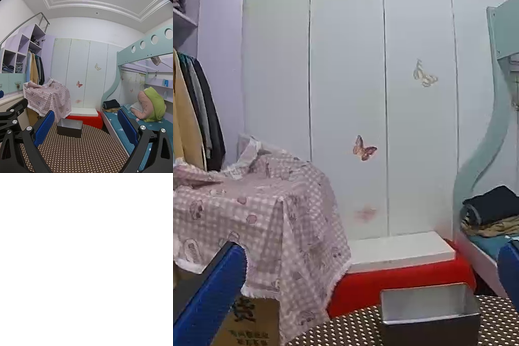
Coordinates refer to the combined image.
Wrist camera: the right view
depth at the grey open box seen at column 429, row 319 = 1.3 feet
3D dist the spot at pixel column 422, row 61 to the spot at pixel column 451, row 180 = 2.2 feet
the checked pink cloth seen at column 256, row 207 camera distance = 2.9 feet
